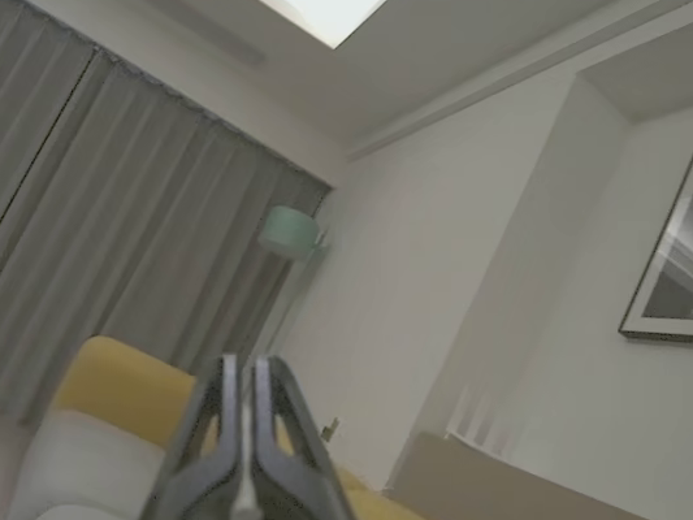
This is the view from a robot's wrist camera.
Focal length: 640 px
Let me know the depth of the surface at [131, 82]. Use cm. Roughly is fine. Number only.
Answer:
350
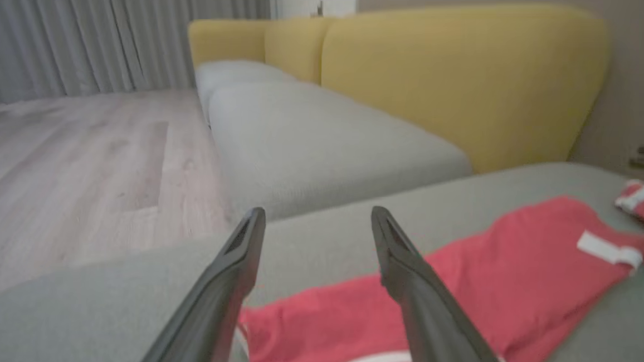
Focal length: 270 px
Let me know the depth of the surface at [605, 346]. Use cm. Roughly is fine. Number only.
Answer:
20
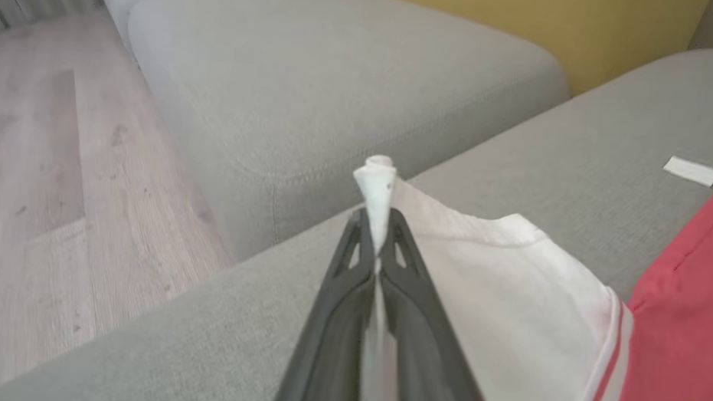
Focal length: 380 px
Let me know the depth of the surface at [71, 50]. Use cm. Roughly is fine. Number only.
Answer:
192
